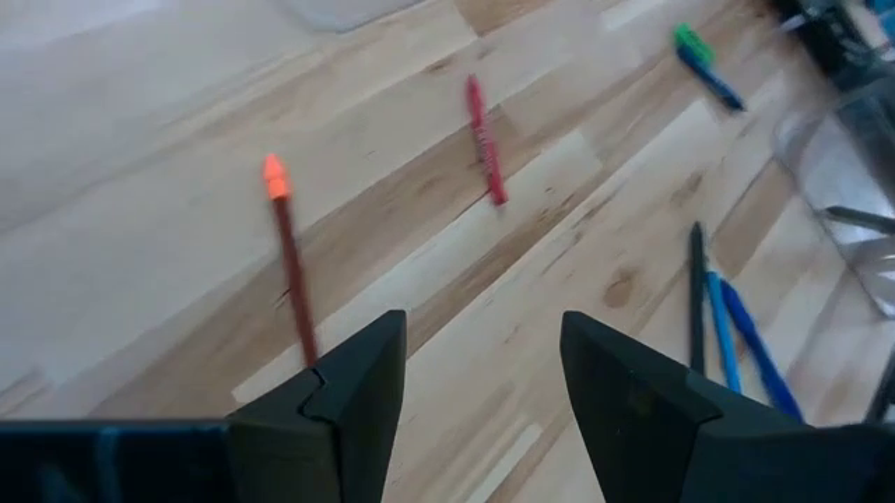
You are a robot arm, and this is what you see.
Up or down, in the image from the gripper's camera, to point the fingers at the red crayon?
up
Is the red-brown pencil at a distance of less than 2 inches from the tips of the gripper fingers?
No
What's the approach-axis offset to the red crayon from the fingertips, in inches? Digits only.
8
